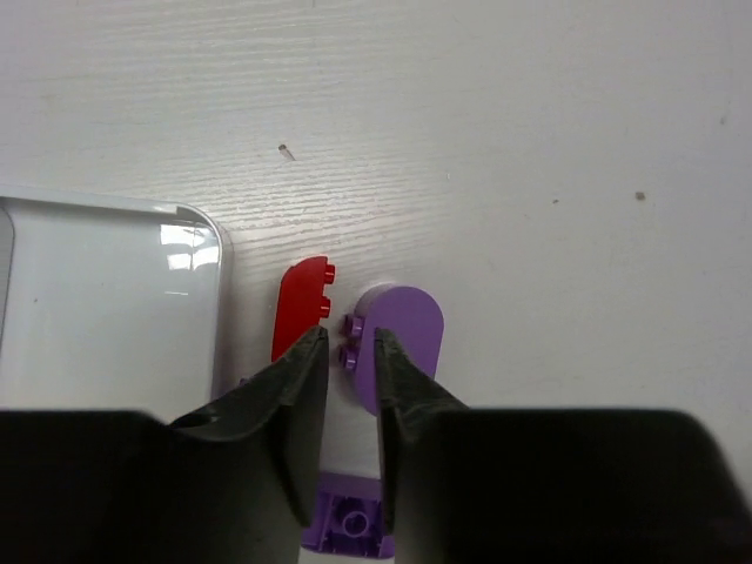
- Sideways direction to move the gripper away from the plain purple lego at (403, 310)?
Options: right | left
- left
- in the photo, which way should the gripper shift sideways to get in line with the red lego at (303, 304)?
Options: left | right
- left
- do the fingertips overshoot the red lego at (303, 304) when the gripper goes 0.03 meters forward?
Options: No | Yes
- No
